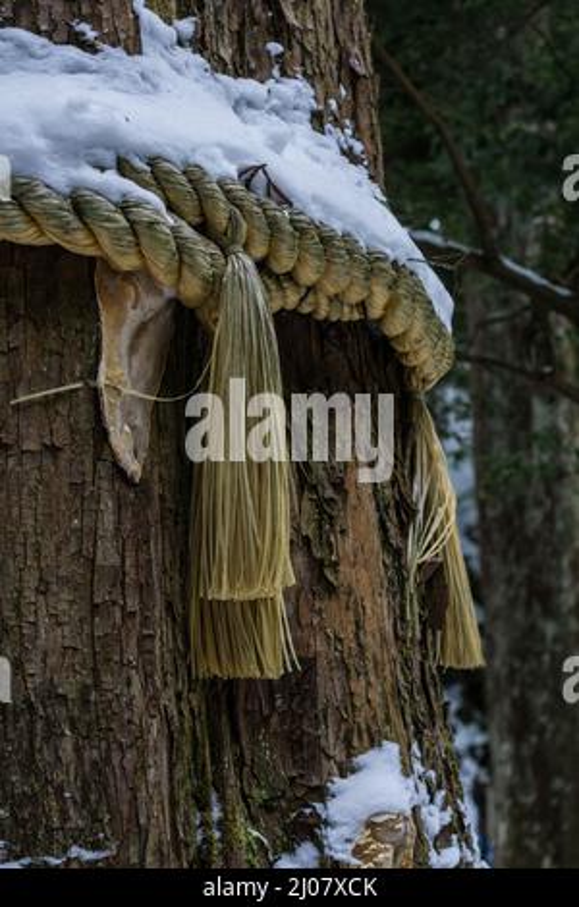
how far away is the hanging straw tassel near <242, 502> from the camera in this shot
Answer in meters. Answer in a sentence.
The scene depth at the hanging straw tassel near <242, 502> is 2.6 m.
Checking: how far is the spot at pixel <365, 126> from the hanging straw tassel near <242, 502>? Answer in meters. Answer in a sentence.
A string stretched from the spot at pixel <365, 126> to the hanging straw tassel near <242, 502> would measure 0.7 m.
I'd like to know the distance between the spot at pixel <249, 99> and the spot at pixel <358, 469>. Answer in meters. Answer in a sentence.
The straight-line distance between the spot at pixel <249, 99> and the spot at pixel <358, 469> is 0.5 m.
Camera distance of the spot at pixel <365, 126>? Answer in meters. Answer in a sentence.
Relative to the camera, the spot at pixel <365, 126> sits at a depth of 3.1 m.
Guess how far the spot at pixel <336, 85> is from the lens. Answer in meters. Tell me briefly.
The depth of the spot at pixel <336, 85> is 3.0 m.
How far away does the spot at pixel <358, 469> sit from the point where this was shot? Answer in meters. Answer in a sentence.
The scene depth at the spot at pixel <358, 469> is 2.9 m.
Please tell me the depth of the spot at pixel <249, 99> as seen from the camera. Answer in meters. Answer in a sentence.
Measured from the camera, the spot at pixel <249, 99> is 2.8 m away.
